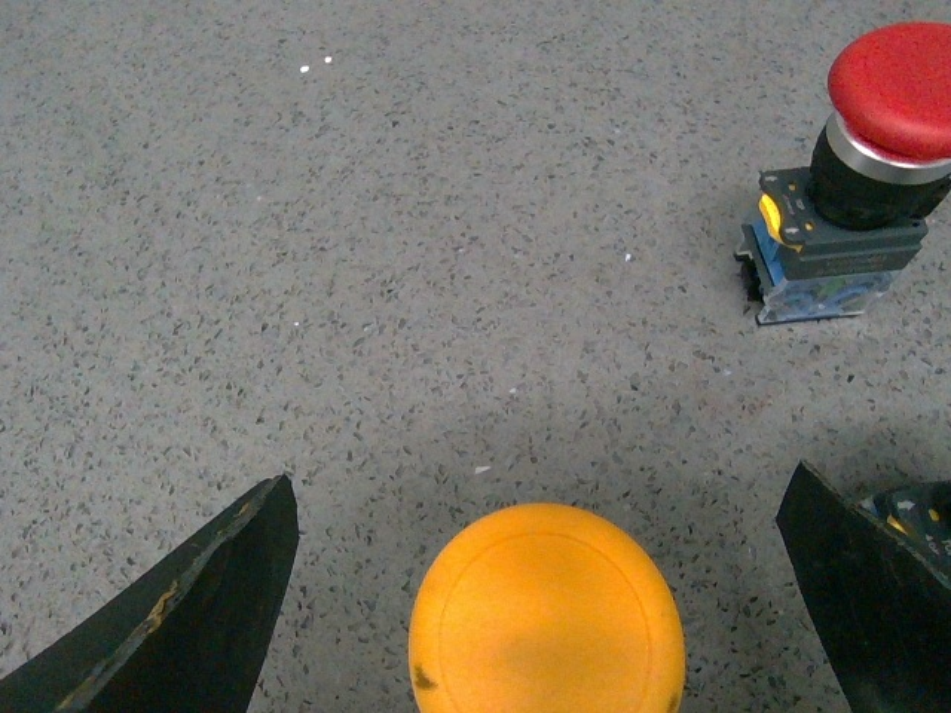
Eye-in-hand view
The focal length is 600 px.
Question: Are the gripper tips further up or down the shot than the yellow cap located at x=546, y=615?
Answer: up

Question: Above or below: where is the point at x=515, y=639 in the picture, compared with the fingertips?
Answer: below

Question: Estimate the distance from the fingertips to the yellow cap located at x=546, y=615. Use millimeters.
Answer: 25

